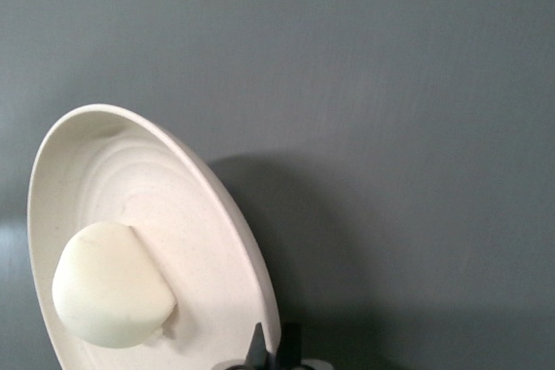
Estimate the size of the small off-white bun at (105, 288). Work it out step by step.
Physical size ≈ 6.1 cm
Opposite edges: (72, 238), (141, 342)
Size in pixels = sqrt((141 - 72)^2 + (342 - 238)^2) = 125 px
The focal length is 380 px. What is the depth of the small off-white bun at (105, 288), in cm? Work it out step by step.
Depth = focal length * physical size / size in pixels = 380 * 6.1 / 125 = 18.5 cm
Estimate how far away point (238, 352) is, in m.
0.173
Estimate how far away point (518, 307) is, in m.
0.130
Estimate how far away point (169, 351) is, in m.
0.203
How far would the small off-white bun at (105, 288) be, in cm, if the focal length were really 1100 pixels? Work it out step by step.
Depth = focal length * physical size / size in pixels = 1100 * 6.1 / 125 = 53.7 cm
